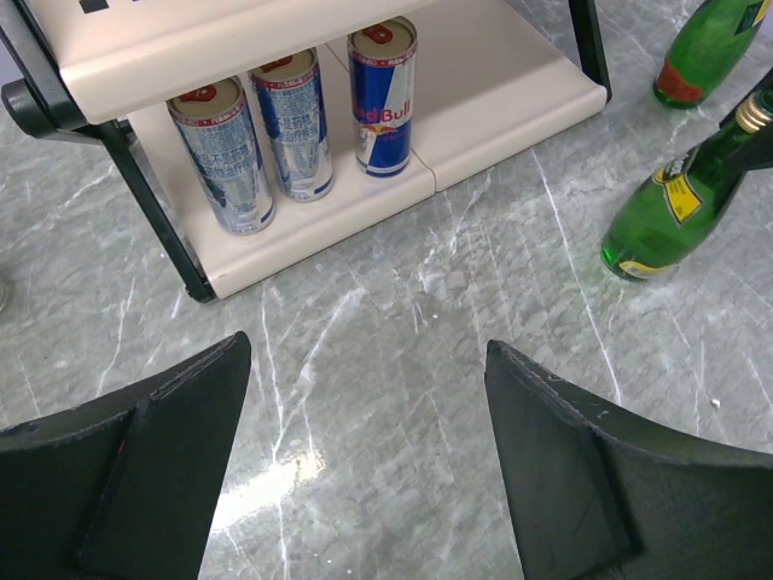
Question: In a y-up frame laid over the photo, is the y component of the offset vector from the bottle near (678, 206) toward the blue can near (382, 51) positive or negative?
Answer: Positive

Question: If something were placed exactly halfway between the bottle near (678, 206) and the blue can near (382, 51), would it appear to the left of the bottle near (678, 206)?
Answer: Yes

Question: A gripper sweeps horizontally across the image from the left edge to the right edge. Which does it pass first, the blue can near (382, 51) or the bottle near (678, 206)?
Answer: The blue can

